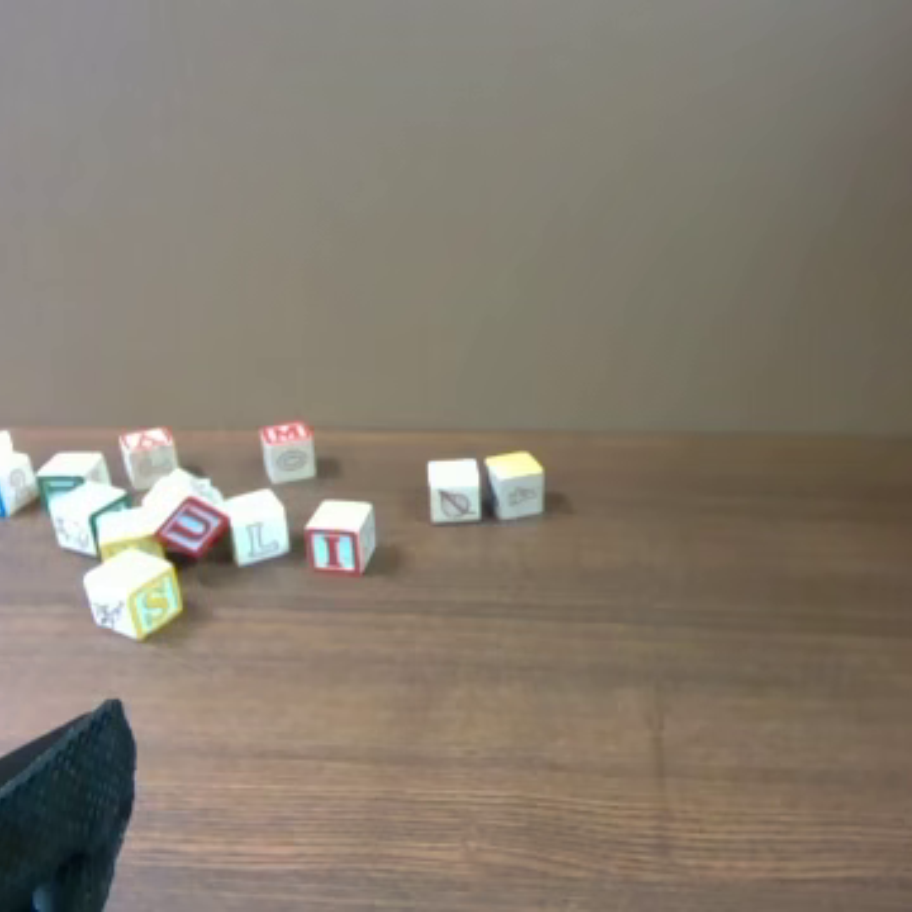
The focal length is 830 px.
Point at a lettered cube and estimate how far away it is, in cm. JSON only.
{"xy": [135, 594], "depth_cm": 39.3}
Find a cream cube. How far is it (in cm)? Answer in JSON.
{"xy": [454, 472], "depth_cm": 50.6}
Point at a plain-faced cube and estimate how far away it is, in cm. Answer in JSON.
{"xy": [513, 469], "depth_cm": 51.0}
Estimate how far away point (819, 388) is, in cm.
62.8
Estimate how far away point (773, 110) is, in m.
0.54
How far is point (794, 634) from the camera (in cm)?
41.5
